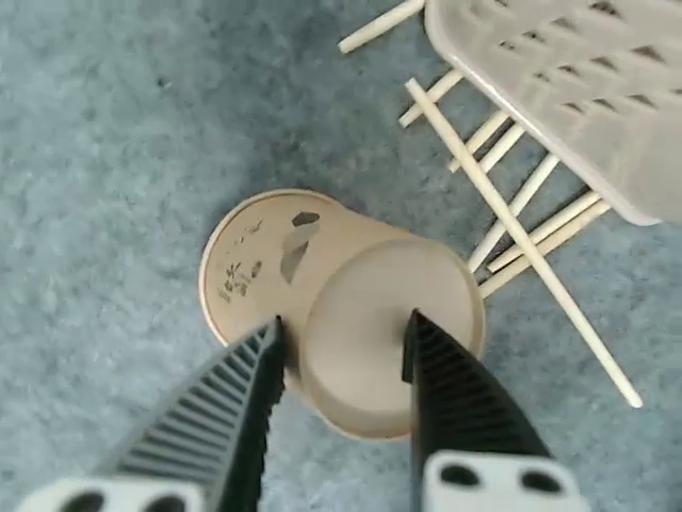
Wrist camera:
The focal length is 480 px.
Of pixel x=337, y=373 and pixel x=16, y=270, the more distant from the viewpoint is pixel x=16, y=270.
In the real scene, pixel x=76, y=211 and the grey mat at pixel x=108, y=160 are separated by three centimetres, point to point.
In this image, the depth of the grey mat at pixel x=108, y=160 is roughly twenty centimetres.
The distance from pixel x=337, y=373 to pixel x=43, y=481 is twenty-two centimetres.
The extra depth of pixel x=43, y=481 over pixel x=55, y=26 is eight centimetres.
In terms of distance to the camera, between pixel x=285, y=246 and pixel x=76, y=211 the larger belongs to pixel x=76, y=211.
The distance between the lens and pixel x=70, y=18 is eighteen centimetres.
